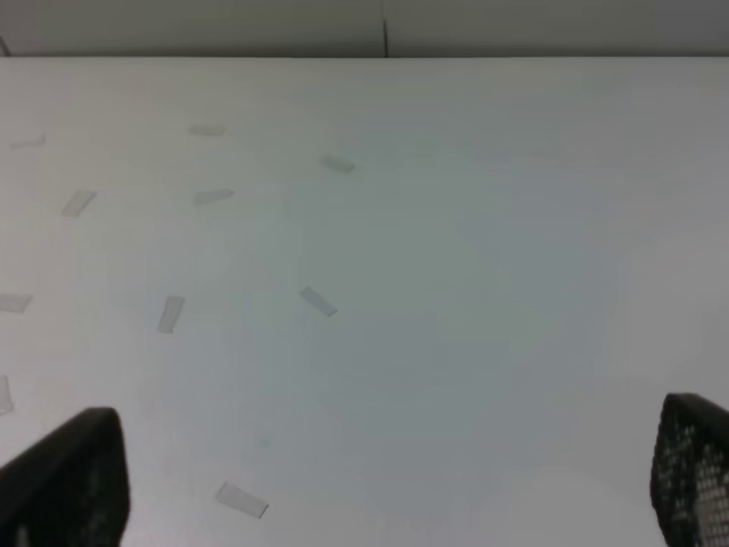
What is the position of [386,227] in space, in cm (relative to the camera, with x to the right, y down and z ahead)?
(1.4, -3.5, 50.5)

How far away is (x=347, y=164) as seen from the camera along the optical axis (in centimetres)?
55.1

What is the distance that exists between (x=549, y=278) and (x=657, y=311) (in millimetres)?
69

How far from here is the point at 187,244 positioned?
505mm

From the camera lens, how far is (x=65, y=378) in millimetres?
437

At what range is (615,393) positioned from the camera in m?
0.408

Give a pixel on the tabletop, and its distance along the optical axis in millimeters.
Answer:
[478, 286], 465 millimeters

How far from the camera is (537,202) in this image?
0.513 meters

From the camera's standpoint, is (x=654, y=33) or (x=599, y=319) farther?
(x=654, y=33)

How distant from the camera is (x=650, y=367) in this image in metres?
0.418

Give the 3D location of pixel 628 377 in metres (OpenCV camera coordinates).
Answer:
(0.155, 0.061, 0.414)

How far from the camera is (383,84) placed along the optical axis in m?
0.619

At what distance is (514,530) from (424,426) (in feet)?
0.241

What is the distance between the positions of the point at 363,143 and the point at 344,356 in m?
0.207

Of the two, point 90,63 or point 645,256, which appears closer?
point 645,256

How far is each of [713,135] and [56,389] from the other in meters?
0.510

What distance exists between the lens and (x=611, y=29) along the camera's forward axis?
605 mm
